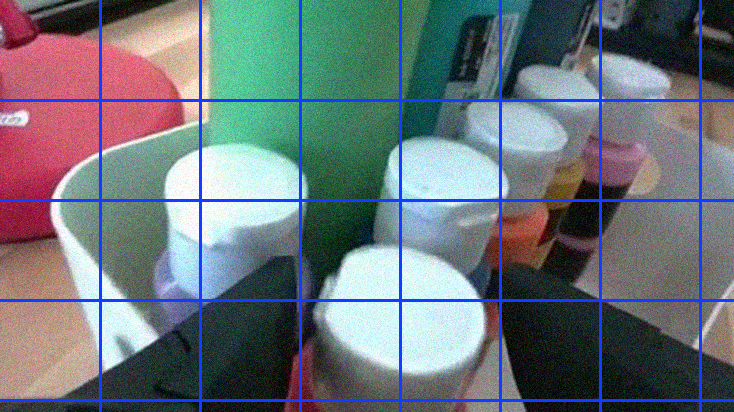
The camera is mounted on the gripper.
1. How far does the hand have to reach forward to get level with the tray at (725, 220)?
0.090m
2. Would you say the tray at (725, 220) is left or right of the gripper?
right
